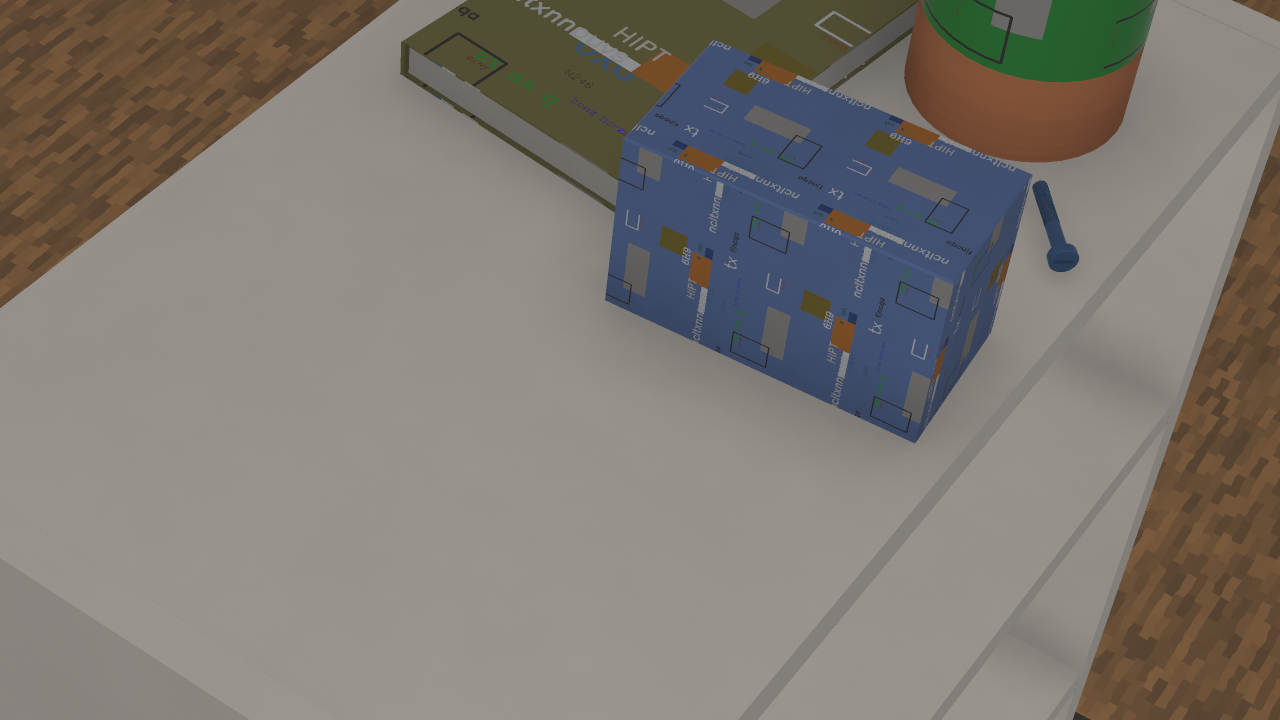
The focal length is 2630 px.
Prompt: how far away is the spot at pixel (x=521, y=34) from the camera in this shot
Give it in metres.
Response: about 1.006 m

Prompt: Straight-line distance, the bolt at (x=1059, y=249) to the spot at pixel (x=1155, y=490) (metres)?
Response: about 1.805 m

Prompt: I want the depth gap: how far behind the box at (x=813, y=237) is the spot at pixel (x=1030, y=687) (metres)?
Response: about 0.490 m

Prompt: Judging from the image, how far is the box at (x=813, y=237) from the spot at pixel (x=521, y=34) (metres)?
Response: about 0.196 m

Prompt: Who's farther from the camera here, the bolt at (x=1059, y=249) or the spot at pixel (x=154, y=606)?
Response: the bolt at (x=1059, y=249)

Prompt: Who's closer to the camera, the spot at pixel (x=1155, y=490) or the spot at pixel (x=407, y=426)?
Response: the spot at pixel (x=407, y=426)

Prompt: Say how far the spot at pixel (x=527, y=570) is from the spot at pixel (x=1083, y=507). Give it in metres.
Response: about 0.394 m

